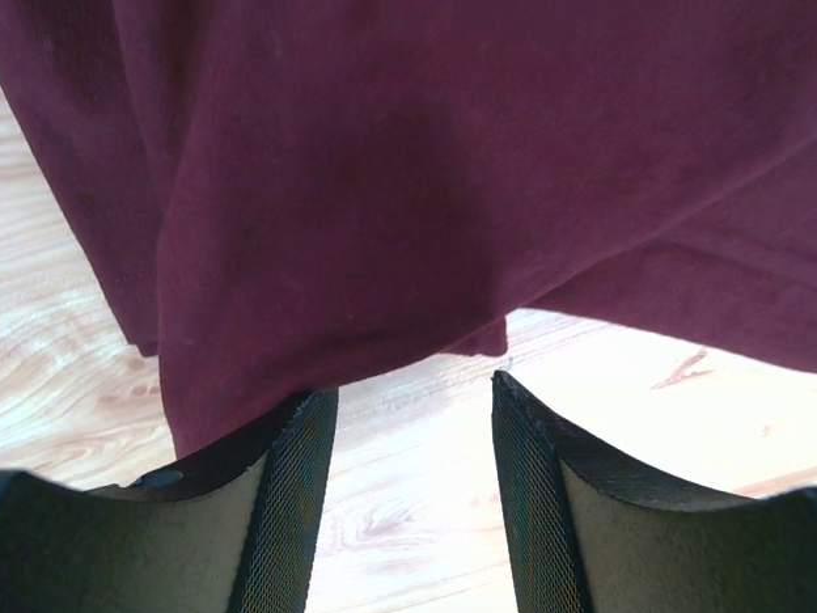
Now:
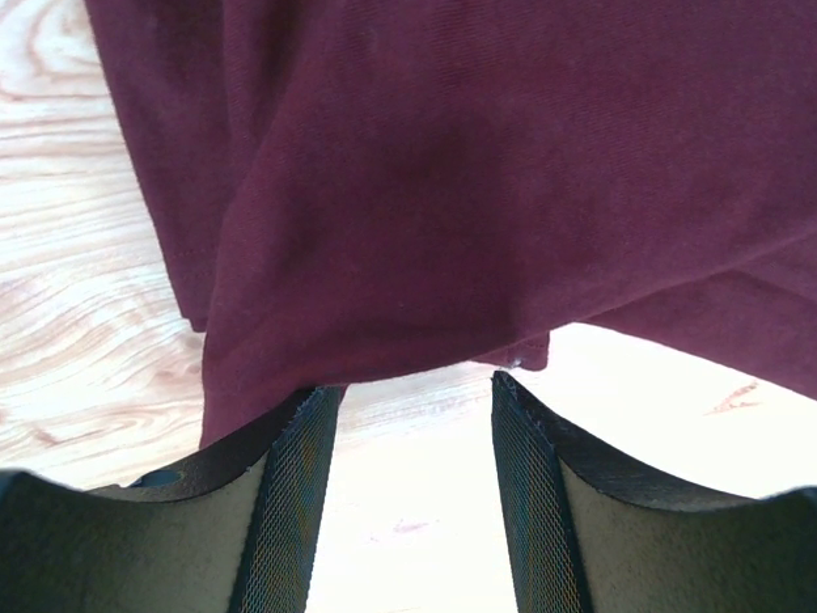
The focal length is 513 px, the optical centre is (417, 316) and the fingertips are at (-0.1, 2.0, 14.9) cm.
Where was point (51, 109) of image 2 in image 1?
out of view
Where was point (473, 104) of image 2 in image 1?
[389, 100]
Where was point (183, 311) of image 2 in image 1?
[128, 336]
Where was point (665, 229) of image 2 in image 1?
[595, 205]
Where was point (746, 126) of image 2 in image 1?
[658, 95]
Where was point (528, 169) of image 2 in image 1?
[455, 163]
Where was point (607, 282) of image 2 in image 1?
[548, 264]
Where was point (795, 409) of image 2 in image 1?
[744, 374]
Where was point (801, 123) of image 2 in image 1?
[709, 86]
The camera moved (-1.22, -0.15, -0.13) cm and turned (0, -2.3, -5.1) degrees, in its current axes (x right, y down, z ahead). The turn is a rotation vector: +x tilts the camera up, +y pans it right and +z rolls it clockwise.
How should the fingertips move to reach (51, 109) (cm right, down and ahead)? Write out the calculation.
Same point in image 1: out of view, so can't triangulate
Estimated depth ≈ 14.1 cm
Right of the camera ≈ -10.2 cm
Down from the camera ≈ -5.8 cm
From the fingertips = (right, down, depth) - fingertips = (-10.2, -5.8, 14.1) - (-0.1, 2.0, 14.9) = (-10.1, -7.8, -0.8) cm
If I closed now, would that point be between the fingertips? no
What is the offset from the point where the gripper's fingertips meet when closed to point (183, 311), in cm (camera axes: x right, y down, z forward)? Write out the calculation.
Same point in image 1: (128, 336)
Lens distortion: too large to triangulate
Estimated depth ≈ 16.5 cm
Right of the camera = (x - centre x) × depth / focal length = (183 - 417) × 16.5 / 513 = -7.5 cm
Down from the camera = (y - centre y) × depth / focal length = (311 - 316) × 16.5 / 513 = -0.2 cm
From the fingertips = (right, down, depth) - fingertips = (-7.5, -0.2, 16.5) - (-0.1, 2.0, 14.9) = (-7.4, -2.2, 1.6) cm
If I closed now, would that point be between the fingertips? no
